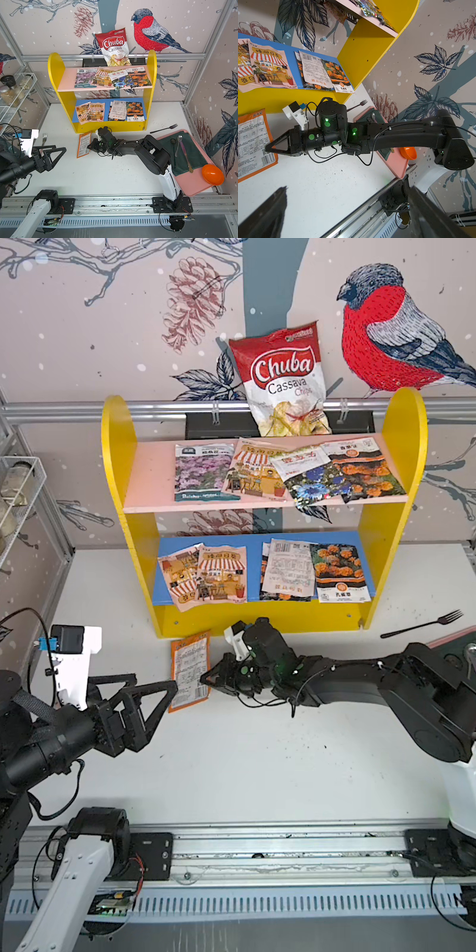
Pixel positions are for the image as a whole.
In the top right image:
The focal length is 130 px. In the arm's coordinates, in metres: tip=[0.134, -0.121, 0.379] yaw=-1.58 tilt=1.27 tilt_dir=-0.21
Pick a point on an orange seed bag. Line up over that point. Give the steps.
Orange seed bag: at (250, 144)
Going straight down, the gripper lands at: (266, 230)
Error right in the picture ≈ -0.114 m
Error up in the picture ≈ 0.184 m
Picture right, in the arm's axes = (cos(yaw), sin(yaw)) = (cos(-1.58), sin(-1.58)) = (-0.009, -1.000)
Picture up, in the arm's axes = (-sin(yaw), cos(yaw)) = (1.000, -0.009)
Move = error right × picture right + error up × picture up = -0.114 × (-0.009, -1.000) + 0.184 × (1.000, -0.009) = (0.185, 0.112) m
Target = tip + move = (0.134, -0.121) + (0.185, 0.112) = (0.319, -0.009) m
Length of the move = √(0.185² + 0.112²) = 0.216 m
Lined up already (within 0.02 m)? 0.216 ≥ 0.02, so no
